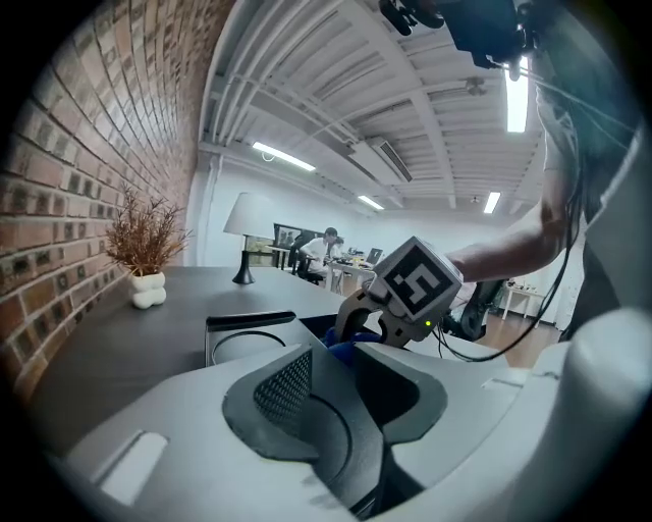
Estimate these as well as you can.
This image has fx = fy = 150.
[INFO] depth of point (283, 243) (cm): 390
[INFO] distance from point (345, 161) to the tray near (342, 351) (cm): 317
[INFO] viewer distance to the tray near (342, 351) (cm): 18
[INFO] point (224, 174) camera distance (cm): 259
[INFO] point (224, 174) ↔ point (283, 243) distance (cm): 211
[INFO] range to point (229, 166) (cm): 262
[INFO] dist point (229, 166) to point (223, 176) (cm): 26
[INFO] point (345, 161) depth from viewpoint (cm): 261
